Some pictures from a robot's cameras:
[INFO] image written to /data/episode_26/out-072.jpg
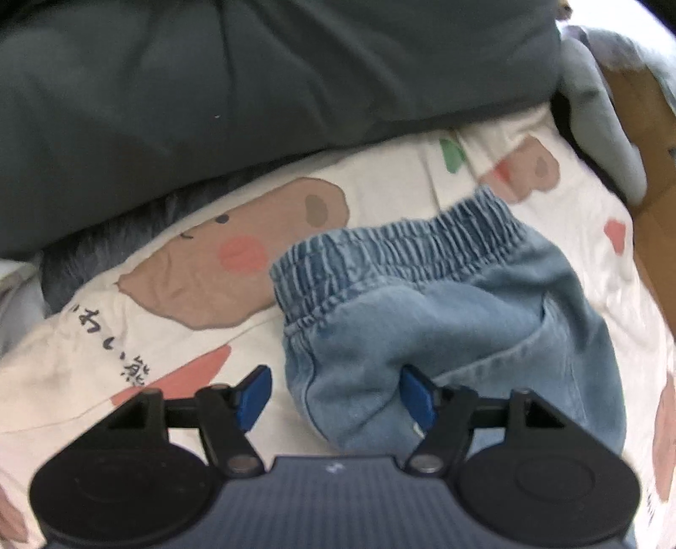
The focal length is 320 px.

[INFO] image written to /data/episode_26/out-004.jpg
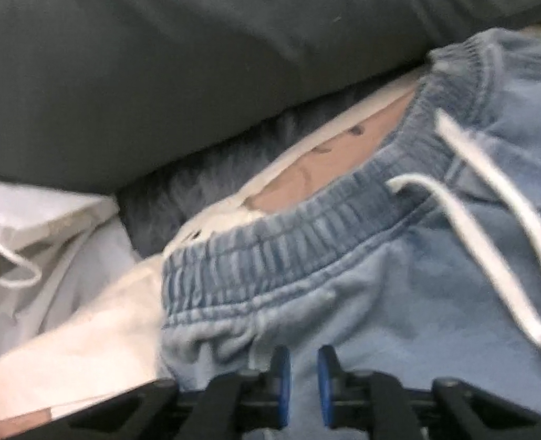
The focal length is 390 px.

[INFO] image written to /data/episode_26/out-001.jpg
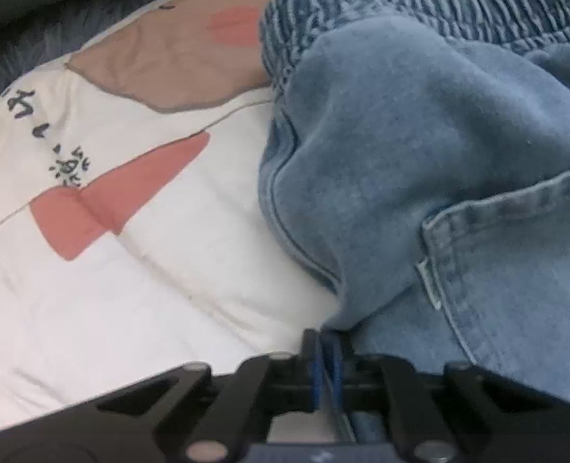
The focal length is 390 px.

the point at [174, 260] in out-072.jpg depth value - 22.3 cm
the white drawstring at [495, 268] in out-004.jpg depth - 17.6 cm
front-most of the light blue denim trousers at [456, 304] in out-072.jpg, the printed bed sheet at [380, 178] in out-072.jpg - the light blue denim trousers
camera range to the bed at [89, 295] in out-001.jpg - 15.3 cm
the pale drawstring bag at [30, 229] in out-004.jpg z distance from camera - 17.5 cm
